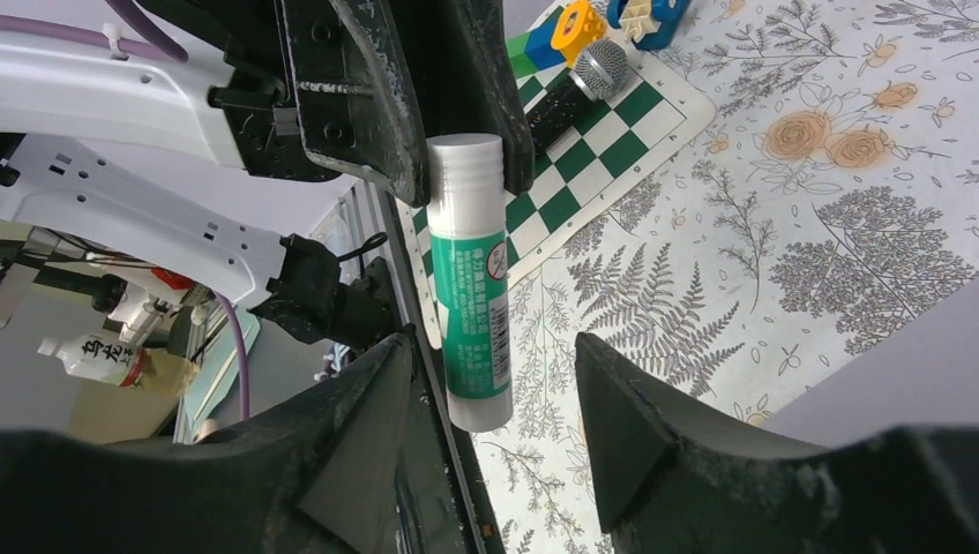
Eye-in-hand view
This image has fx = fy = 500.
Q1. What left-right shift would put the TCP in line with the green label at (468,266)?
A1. Estimate: 0.6 centimetres to the left.

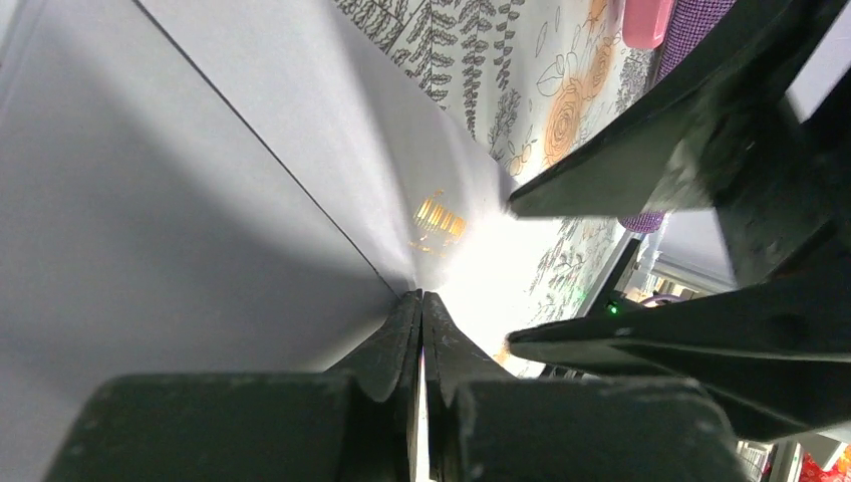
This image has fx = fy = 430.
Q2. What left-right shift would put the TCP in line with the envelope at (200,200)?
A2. Estimate: 4.0 centimetres to the left.

